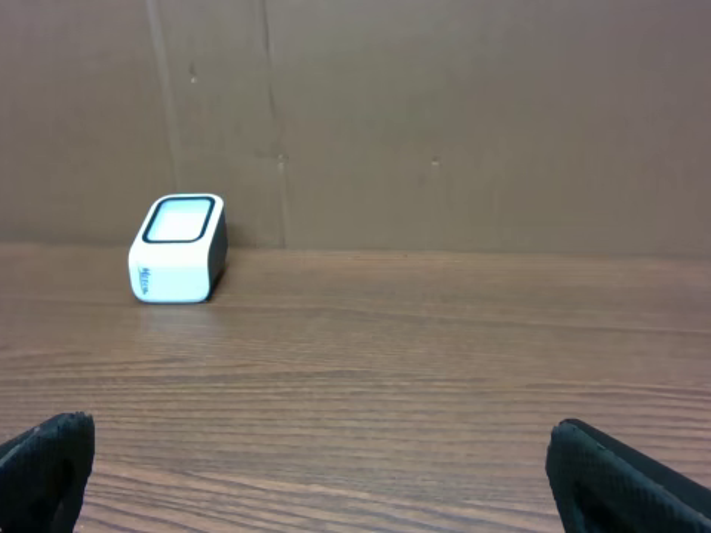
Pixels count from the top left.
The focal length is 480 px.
sensor-to-pixel (611, 282) distance: 539 millimeters
depth to pixel (30, 34): 574 millimeters
measured depth of pixel (80, 385): 393 millimeters
lens-to-pixel (436, 215) distance: 602 millimeters
